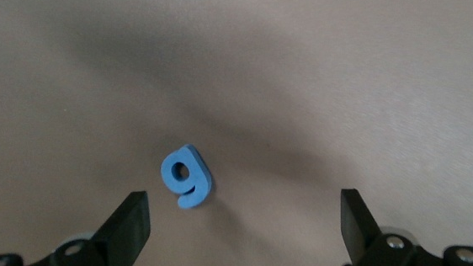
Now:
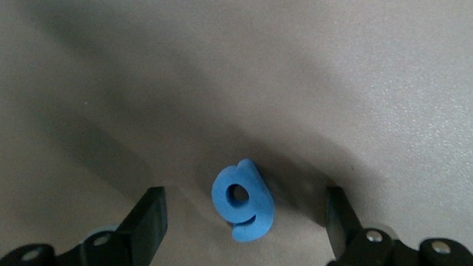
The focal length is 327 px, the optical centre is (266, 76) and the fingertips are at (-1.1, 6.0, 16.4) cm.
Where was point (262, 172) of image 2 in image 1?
[200, 152]
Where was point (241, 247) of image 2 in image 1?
[185, 211]
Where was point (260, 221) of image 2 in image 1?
[198, 190]
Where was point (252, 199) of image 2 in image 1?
[191, 173]
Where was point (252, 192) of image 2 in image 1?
[191, 167]
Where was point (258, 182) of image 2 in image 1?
[196, 159]
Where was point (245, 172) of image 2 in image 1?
[185, 152]
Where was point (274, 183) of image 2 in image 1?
[212, 159]
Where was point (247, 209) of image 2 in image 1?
[188, 181]
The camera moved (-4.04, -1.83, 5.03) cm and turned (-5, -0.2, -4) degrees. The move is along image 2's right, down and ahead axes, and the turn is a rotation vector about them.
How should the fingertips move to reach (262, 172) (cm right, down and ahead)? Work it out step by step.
In image 1: (200, 152)
Lens distortion: small
Without the rotation = (200, 152) rotated by (5, 0.2, 4) degrees = (198, 118)
Parallax in x = 198 - 262 = -64 px
Pixels from centre = 198 - 266 = -68 px
Depth = (focal length · move right - pixels from centre · move ahead) / parallax = (327 · (-4.04) - (-68) · 5.03) / (-64) = (-1321.08 - (-342.04)) / (-64) = -979.04 / (-64) = 15.3 cm
Right of the camera = (x - centre x) · depth / focal length = (262 - 266) · 15.3 / 327 = -0.2 cm
Down from the camera = (y - centre y) · depth / focal length = (172 - 76) · 15.3 / 327 = 4.5 cm
From the fingertips = (right, down, depth) - fingertips = (-0.2, 4.5, 15.3) - (-1.1, 6.0, 16.4) = (0.9, -1.5, -1.1) cm
Between the fingers? maybe
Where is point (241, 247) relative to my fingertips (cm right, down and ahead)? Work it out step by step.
In image 1: (185, 211)
Lens distortion: small
Without the rotation = (185, 211) rotated by (5, 0.2, 4) degrees = (181, 173)
Parallax in y = 173 - 247 = -74 px
Pixels from centre = 173 - 76 = 97 px
Depth = (focal length · move down - pixels from centre · move ahead) / parallax = (327 · (-1.83) - 97 · 5.03) / (-74) = (-598.41 - 487.91) / (-74) = -1086.32 / (-74) = 14.7 cm
Right of the camera = (x - centre x) · depth / focal length = (241 - 266) · 14.7 / 327 = -1.1 cm
Down from the camera = (y - centre y) · depth / focal length = (247 - 76) · 14.7 / 327 = 7.7 cm
From the fingertips = (right, down, depth) - fingertips = (-1.1, 7.7, 14.7) - (-1.1, 6.0, 16.4) = (0.0, 1.7, -1.7) cm
Between the fingers? maybe
